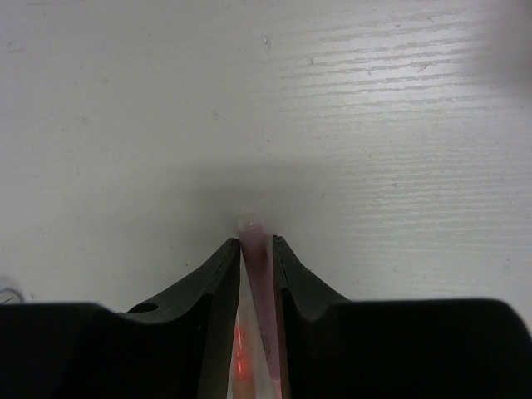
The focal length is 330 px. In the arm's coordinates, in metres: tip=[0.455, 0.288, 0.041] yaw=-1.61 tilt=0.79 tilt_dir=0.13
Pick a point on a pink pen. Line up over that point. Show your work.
Pink pen: pixel (258, 286)
Going straight down, the gripper lands at: (258, 241)
Gap right in the image ≈ -0.001 m
Gap up in the image ≈ -0.022 m
Image right, in the arm's axes = (cos(yaw), sin(yaw)) = (cos(-1.61), sin(-1.61)) = (-0.039, -0.999)
Image up, in the arm's axes = (-sin(yaw), cos(yaw)) = (0.999, -0.039)
Move = gap right × image right + gap up × image up = -0.001 × (-0.039, -0.999) + (-0.022) × (0.999, -0.039) = (-0.022, 0.002) m
New position = tip + move = (0.455, 0.288) + (-0.022, 0.002) = (0.433, 0.290) m
Distance to move = √((-0.022)² + 0.002²) = 0.022 m
Lined up already (within 0.02 m)? 0.022 ≥ 0.02, so no
